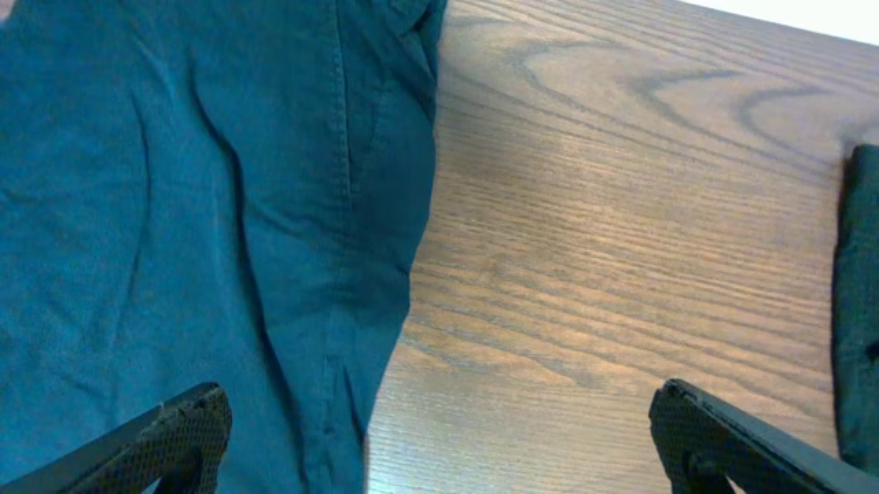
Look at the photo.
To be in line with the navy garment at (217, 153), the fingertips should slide 0.124 metres to the left.
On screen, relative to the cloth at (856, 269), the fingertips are lower.
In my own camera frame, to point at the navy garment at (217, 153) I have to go up.
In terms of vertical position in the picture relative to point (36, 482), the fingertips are further up.
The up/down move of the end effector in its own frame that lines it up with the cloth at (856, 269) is 0.102 metres down.
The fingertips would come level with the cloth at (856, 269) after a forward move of 0.246 metres.
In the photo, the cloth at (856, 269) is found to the right of the gripper.
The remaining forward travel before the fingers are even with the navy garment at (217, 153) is 0.172 metres.
